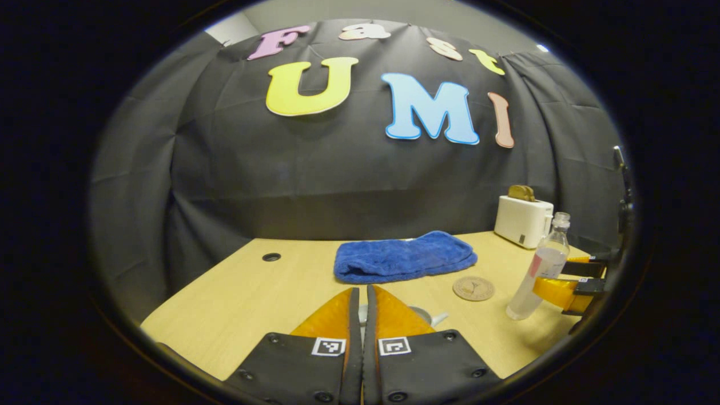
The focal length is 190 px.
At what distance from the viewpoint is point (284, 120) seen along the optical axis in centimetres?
53.2

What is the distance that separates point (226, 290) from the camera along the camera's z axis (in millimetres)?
271

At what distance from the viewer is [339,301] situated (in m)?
0.110

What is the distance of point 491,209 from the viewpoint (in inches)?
24.72

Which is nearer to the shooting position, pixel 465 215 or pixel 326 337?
pixel 326 337

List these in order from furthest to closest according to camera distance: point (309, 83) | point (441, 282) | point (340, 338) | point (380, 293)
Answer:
1. point (309, 83)
2. point (441, 282)
3. point (380, 293)
4. point (340, 338)

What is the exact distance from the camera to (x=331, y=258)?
1.603 ft

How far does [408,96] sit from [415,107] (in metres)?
0.056

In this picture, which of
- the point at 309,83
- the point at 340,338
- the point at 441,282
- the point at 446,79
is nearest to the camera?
the point at 340,338

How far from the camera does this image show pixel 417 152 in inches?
23.50

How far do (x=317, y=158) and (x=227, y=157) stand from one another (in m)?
0.338

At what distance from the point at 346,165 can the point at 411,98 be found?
0.391m

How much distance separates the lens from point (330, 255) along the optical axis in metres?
0.509

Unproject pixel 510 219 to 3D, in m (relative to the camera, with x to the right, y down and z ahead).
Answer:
(0.544, 0.063, 0.494)

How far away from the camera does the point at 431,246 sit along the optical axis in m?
0.462

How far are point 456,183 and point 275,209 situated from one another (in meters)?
0.666

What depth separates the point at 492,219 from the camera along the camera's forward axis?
63.0cm

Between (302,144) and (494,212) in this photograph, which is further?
(494,212)

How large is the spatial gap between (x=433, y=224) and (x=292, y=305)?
0.560m

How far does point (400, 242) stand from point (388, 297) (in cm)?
39.2

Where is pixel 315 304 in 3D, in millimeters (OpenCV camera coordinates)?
(-82, 214, 285)

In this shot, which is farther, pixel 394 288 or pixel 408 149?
pixel 408 149

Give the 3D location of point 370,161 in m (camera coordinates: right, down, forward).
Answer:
(0.036, -0.156, 0.589)
